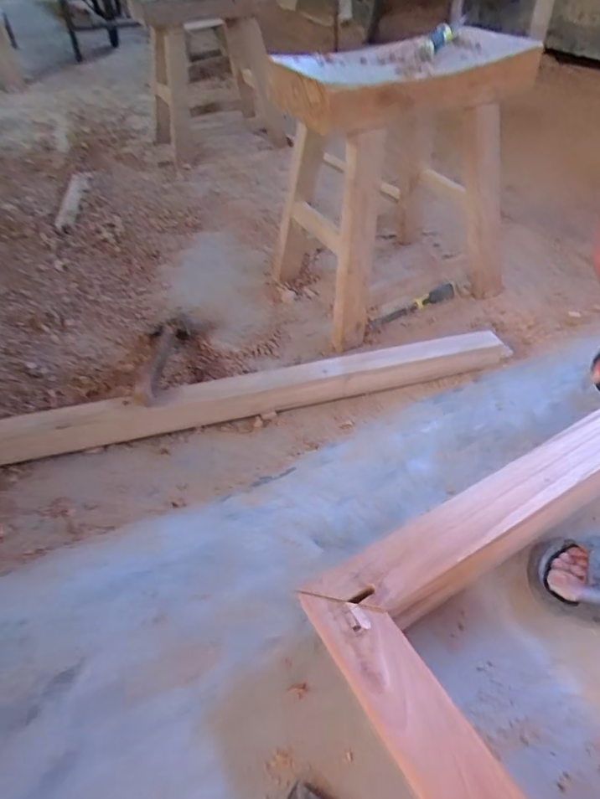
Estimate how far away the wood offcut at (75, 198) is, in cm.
154.3
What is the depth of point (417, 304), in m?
1.157
